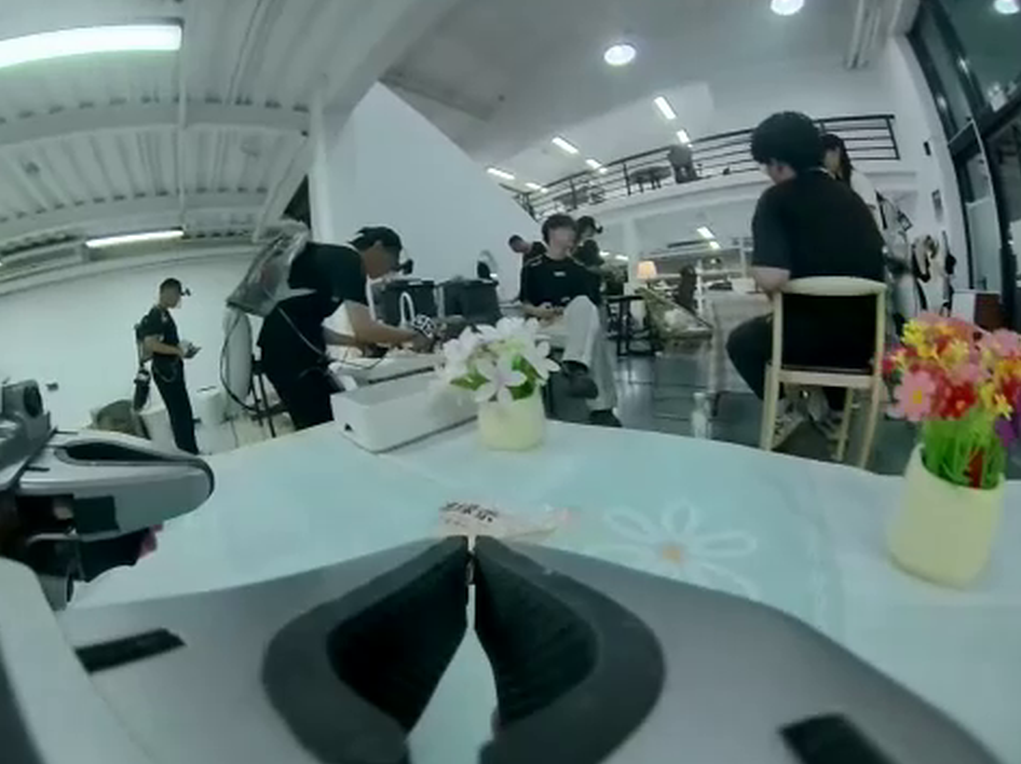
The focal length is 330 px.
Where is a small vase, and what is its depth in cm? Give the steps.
Position in the image: (508, 426)
Edge pixels: (480, 431), (545, 417)
Span in the image = √((545 − 480)² + (431 − 417)²) = 66 px
Real span ≈ 10.0 cm
Distance = focal length × real span ÷ span in the image = 330 × 10.0 ÷ 66 = 50.0 cm
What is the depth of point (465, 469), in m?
0.43
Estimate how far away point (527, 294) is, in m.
2.15
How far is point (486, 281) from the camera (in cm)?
322.3
